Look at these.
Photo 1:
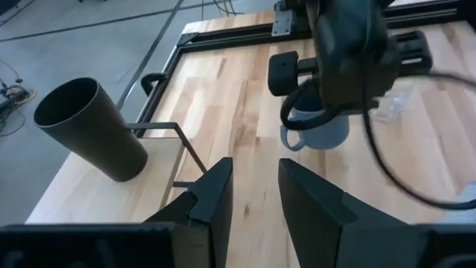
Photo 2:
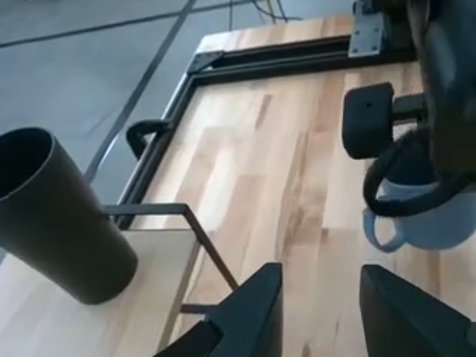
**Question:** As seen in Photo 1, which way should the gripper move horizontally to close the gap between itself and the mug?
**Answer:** Right

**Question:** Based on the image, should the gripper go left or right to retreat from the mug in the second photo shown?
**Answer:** Left

